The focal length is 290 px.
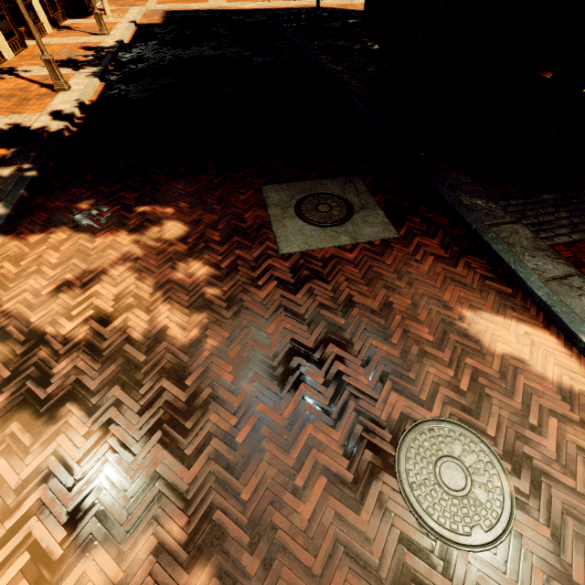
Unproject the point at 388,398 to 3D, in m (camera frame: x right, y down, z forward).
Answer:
(1.05, 1.16, 3.20)

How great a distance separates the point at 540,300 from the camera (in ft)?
12.9

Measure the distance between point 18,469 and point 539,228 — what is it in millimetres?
7504

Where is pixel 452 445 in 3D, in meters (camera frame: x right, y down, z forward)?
(1.58, 1.51, 2.89)

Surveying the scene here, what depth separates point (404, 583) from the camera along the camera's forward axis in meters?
2.28

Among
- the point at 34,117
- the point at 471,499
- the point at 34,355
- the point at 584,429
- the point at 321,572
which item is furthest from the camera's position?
the point at 34,117

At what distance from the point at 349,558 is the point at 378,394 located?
143 cm

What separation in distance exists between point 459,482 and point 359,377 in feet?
4.19

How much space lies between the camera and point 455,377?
132 inches

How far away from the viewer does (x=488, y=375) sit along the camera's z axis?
3373 millimetres

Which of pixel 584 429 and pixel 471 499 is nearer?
pixel 471 499

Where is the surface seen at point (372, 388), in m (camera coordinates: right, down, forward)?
(0.89, 1.08, 3.27)

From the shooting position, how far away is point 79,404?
3.15 meters

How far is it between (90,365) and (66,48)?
53.8ft

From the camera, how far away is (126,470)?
9.05 feet

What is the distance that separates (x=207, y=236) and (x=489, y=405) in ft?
14.9

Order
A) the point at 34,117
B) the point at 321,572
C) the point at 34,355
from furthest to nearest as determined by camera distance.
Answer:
the point at 34,117, the point at 34,355, the point at 321,572

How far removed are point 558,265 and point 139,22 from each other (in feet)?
78.3

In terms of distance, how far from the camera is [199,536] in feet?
8.07

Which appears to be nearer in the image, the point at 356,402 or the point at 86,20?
the point at 356,402

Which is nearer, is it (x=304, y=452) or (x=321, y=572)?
(x=321, y=572)

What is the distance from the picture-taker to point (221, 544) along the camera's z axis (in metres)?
2.43

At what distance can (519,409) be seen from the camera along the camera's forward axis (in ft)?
10.3
